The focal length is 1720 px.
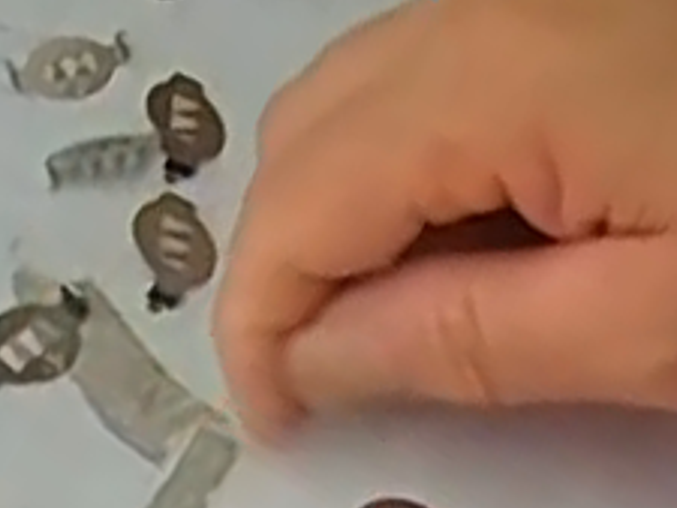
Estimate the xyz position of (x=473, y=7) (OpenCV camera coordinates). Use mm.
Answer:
(18, -33, 233)

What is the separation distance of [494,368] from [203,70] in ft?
0.353

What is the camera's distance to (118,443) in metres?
0.275

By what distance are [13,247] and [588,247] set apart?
112 millimetres

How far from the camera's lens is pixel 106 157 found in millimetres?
309

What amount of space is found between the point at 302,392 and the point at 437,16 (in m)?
0.060

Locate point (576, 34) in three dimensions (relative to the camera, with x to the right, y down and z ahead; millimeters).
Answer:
(31, -28, 226)

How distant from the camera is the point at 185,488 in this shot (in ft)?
0.887

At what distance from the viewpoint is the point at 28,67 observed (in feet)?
1.068

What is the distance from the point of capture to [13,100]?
320mm

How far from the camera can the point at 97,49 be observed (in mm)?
327

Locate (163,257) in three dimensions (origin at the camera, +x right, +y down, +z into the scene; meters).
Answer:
(-0.030, 0.001, 0.292)

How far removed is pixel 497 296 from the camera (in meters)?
0.241

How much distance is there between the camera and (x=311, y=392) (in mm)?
256

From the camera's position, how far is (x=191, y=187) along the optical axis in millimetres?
307

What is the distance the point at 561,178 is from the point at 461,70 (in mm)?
19
